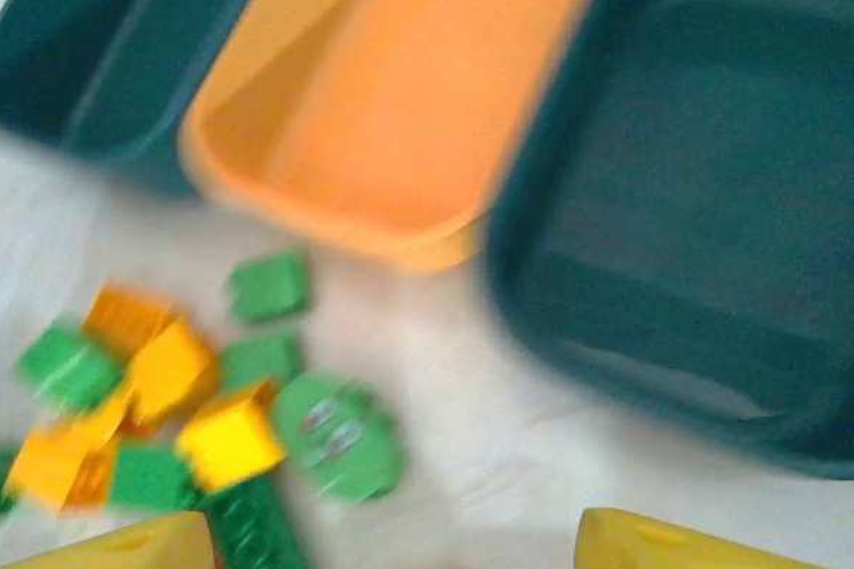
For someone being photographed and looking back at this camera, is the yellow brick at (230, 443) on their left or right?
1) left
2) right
2) right
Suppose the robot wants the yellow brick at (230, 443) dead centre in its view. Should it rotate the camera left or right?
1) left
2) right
1) left
